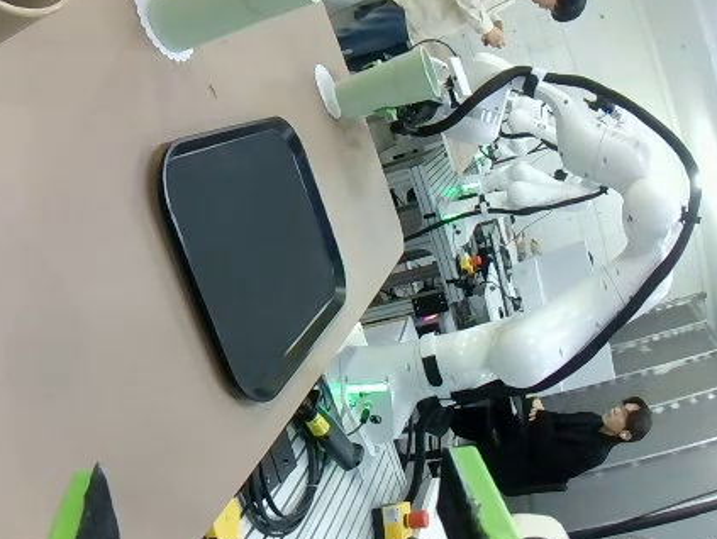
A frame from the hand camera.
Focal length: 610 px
Point (205, 153) is it farther from camera than point (156, 307)? Answer: Yes
distance from point (60, 268) to point (205, 122) (cm)? Answer: 27.6 cm
When you look at this photo, can you tell me which of the two, point (563, 511) or point (321, 414), is positioned farther away from the camera that took it? Answer: Point (563, 511)
what depth is point (295, 92) at
In cm, please. Answer: 86.3 cm
What's the distance from my viewpoint to point (205, 122) (cm)? Answer: 60.9 cm
Depth to point (60, 268), please. In cm, please. Answer: 38.3 cm
distance point (321, 414) and point (563, 511)
In cm, please. Answer: 348.6 cm
